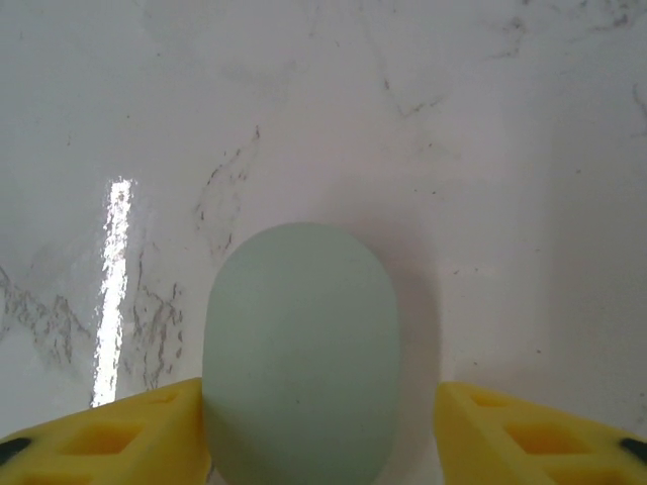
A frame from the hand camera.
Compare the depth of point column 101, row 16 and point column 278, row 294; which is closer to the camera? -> point column 278, row 294
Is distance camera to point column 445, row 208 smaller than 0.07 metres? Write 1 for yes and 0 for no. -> 0
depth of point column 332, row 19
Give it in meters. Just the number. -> 0.111
